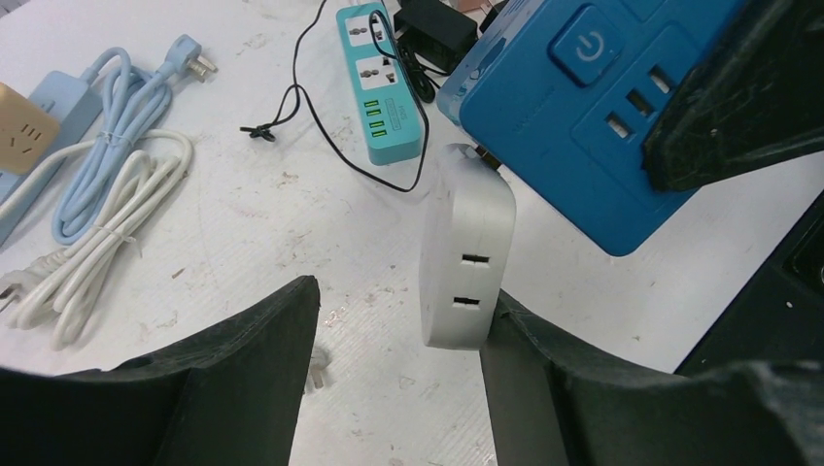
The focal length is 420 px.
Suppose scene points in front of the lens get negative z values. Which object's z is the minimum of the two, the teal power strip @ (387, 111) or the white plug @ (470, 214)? the teal power strip
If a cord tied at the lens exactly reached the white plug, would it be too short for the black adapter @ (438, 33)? yes
